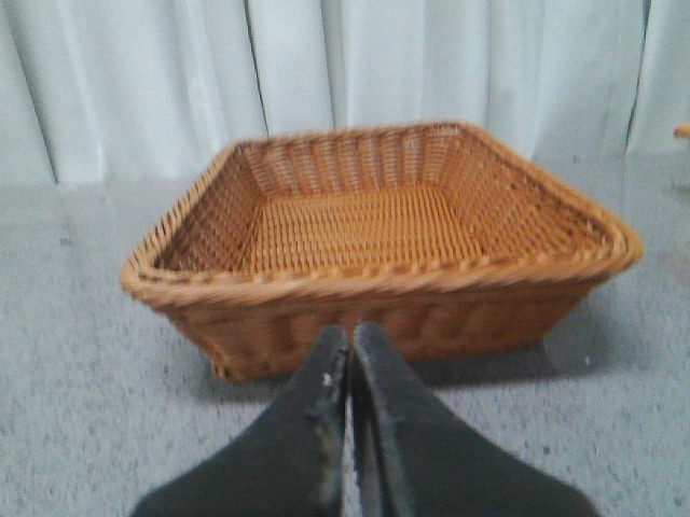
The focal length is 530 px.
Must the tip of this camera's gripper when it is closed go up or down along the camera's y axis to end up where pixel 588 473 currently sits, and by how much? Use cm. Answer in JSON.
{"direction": "down", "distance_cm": 5.8}

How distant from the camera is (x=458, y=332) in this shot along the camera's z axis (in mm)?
261

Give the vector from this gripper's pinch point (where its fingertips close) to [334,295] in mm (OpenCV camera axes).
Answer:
(-4, -8, 109)

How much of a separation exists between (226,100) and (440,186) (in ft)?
0.925

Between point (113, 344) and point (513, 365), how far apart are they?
0.225 m

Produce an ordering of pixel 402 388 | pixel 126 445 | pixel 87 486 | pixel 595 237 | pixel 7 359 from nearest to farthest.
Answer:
pixel 402 388, pixel 87 486, pixel 126 445, pixel 595 237, pixel 7 359

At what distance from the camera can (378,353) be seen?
0.094 metres

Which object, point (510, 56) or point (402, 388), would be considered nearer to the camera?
point (402, 388)

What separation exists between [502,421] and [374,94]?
46.7 centimetres

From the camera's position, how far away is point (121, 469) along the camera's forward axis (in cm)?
22.3

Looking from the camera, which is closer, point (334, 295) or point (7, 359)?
point (334, 295)

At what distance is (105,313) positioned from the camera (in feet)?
1.148

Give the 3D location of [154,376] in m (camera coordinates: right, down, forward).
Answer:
(-0.101, 0.073, 0.282)

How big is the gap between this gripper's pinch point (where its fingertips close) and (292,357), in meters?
0.152

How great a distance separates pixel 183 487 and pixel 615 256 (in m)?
0.219

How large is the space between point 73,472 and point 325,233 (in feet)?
0.817

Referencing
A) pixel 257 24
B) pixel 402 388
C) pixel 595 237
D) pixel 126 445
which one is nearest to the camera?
pixel 402 388

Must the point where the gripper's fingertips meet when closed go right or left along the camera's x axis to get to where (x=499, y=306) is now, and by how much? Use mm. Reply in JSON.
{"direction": "right", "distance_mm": 71}

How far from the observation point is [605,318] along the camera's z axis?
30.7 cm

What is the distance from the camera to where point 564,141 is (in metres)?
0.636

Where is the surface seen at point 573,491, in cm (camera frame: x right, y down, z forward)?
(2.2, 2.5, 5.2)

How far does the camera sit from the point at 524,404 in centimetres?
24.4

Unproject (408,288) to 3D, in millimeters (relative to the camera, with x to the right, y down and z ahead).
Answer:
(26, 22, 225)

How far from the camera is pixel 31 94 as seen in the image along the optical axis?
25.49 inches

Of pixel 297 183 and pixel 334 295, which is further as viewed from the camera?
pixel 297 183

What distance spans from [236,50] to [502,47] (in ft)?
1.010

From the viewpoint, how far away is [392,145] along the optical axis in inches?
20.74
